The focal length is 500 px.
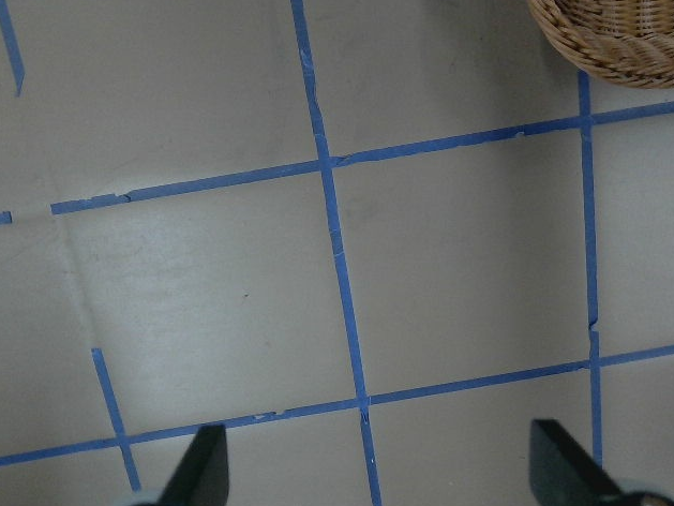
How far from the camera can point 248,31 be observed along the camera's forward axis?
41.7 centimetres

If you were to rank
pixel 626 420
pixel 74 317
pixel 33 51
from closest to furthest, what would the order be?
pixel 33 51 → pixel 74 317 → pixel 626 420

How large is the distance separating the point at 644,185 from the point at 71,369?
1.868 feet

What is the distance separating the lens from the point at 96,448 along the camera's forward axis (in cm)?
50.3

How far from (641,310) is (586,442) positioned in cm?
15.0

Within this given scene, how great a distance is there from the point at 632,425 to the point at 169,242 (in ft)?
1.645

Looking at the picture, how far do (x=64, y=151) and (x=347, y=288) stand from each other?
10.98 inches

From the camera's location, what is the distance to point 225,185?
44.6cm

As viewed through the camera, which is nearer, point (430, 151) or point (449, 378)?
point (430, 151)

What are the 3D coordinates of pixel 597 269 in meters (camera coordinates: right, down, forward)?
(0.249, 0.016, 0.475)

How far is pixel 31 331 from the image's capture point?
0.473 metres

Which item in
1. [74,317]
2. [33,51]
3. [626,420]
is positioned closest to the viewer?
[33,51]

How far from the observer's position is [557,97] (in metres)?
0.437

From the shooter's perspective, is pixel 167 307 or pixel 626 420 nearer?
pixel 167 307

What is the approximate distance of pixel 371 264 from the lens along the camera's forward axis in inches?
18.38

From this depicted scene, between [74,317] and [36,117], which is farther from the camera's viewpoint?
[74,317]

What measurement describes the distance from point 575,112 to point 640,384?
11.18 inches

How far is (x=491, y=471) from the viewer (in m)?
0.523

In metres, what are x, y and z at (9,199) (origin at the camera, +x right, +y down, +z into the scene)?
(-0.292, -0.047, 0.444)

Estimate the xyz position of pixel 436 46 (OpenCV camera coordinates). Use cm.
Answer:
(8.5, -17.6, 42.4)

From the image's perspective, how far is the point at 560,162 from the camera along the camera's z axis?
1.477ft

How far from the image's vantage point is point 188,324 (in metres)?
0.475

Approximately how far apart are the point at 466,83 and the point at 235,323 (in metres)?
0.303
